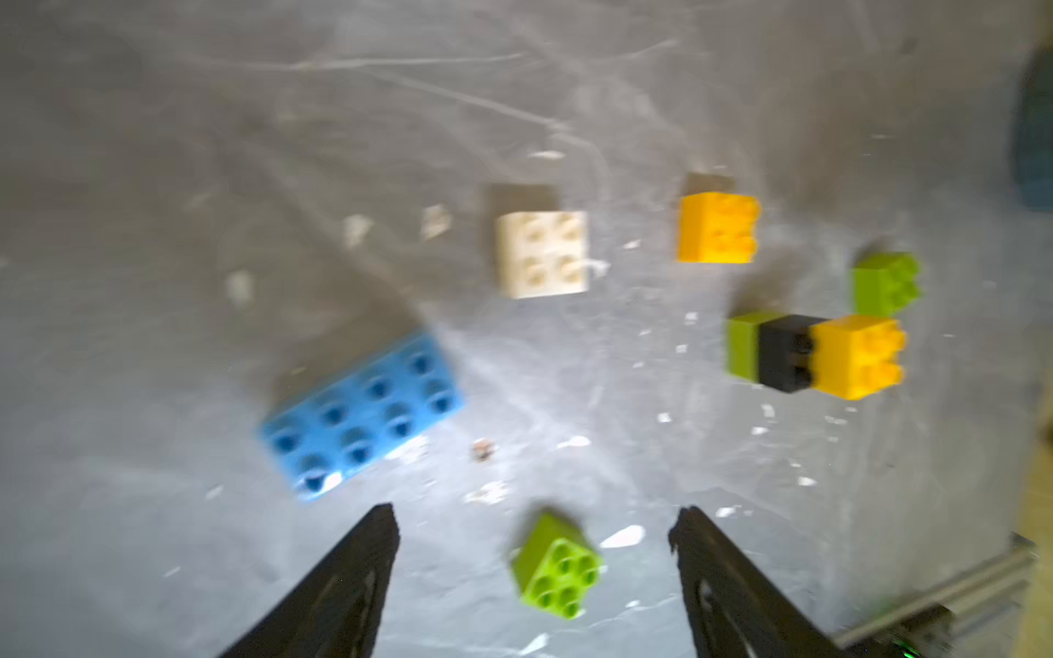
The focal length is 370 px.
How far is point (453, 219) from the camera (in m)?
0.15
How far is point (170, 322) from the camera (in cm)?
12.4
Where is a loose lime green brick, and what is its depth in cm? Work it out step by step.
Location: (555, 563)
Edges: (519, 546), (595, 583)
Size in the image = √((595 − 519)² + (583 − 546)²) = 85 px
Actual size ≈ 3.9 cm
Depth = focal length × actual size ÷ size in the image = 370 × 3.9 ÷ 85 = 17.0 cm
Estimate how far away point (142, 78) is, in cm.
11.3
